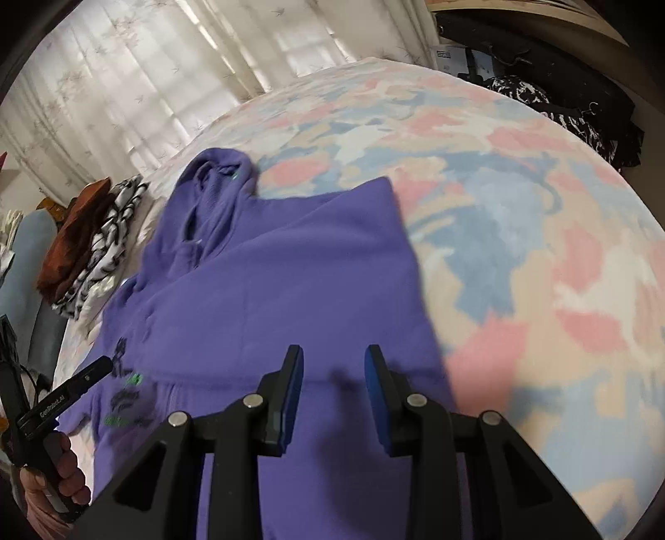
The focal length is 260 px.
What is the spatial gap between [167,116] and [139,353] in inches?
50.00

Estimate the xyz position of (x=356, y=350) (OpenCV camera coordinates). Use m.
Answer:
(0.015, 0.043, 0.167)

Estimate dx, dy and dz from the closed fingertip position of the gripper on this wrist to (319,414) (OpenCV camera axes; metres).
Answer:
(-0.011, 0.050, 0.028)

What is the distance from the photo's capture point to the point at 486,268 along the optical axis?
178mm

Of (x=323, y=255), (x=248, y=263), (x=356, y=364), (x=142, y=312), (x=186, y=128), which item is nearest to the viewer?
(x=356, y=364)

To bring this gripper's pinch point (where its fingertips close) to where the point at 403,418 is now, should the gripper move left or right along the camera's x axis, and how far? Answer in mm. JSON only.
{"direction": "right", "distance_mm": 22}

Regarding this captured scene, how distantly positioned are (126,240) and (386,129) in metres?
0.496

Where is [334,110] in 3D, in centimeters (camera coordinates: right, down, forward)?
(0.1, -37.9, 45.3)

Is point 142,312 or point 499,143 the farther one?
point 142,312

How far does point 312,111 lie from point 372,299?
0.519 metres

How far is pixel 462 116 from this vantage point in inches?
11.54

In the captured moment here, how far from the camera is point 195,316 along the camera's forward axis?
0.245 m

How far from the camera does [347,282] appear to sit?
204mm

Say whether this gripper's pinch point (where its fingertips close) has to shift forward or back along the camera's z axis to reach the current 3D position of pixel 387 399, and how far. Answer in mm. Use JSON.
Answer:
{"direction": "back", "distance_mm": 50}

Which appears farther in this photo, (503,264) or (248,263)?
(248,263)

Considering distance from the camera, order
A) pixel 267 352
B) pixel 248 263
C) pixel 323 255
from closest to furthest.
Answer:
1. pixel 267 352
2. pixel 323 255
3. pixel 248 263

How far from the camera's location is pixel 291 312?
21.1 centimetres

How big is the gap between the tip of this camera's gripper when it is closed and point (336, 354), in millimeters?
44

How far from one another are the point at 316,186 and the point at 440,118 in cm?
23.0

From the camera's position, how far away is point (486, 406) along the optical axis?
127 millimetres

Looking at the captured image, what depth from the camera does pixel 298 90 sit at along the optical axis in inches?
26.56

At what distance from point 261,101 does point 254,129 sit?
14.88 inches

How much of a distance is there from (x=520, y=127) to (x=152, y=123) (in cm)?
147.6

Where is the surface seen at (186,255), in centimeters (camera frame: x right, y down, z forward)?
(-21.4, -4.6, 32.5)

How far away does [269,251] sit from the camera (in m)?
0.259

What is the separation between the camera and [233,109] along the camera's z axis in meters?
0.918

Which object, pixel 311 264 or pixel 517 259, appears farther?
pixel 311 264
